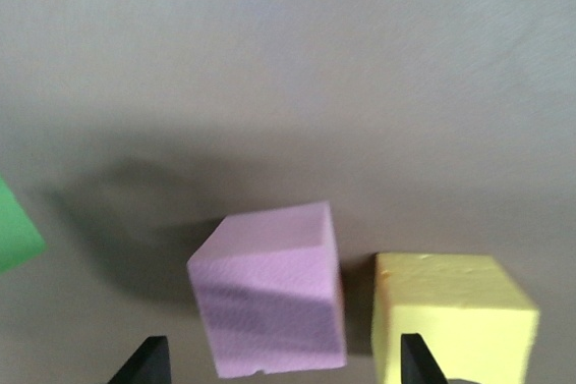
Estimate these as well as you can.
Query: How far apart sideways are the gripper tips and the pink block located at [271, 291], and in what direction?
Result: left: 0.6 centimetres
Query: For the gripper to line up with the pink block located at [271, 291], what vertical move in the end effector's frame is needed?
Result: up: 2.2 centimetres
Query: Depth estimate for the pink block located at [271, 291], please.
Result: 15.8 centimetres
